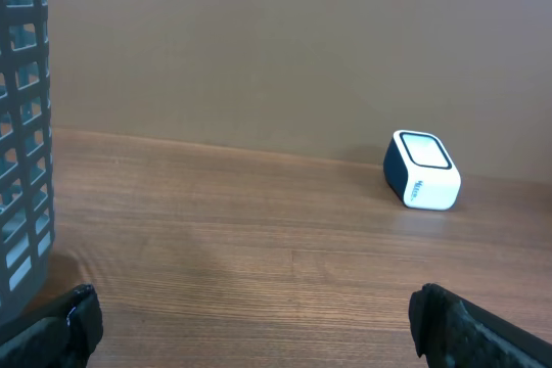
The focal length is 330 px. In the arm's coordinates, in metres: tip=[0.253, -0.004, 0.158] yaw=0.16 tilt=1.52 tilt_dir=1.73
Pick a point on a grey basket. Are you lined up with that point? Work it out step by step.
Grey basket: pixel (9, 170)
Spot straight below the gripper: below the picture
Offset right in the picture ≈ -0.157 m
Offset up in the picture ≈ 0.121 m
Picture right, in the arm's axes = (cos(yaw), sin(yaw)) = (cos(0.16), sin(0.16)) = (0.987, 0.159)
Picture up, in the arm's axes = (-sin(yaw), cos(yaw)) = (-0.159, 0.987)
Move = offset right × picture right + offset up × picture up = -0.157 × (0.987, 0.159) + 0.121 × (-0.159, 0.987) = (-0.174, 0.094) m
Target = tip + move = (0.253, -0.004) + (-0.174, 0.094) = (0.079, 0.090) m
Length of the move = √((-0.174)² + 0.094²) = 0.198 m
Lined up (within 0.02 m)? 0.198 ≥ 0.02, so no
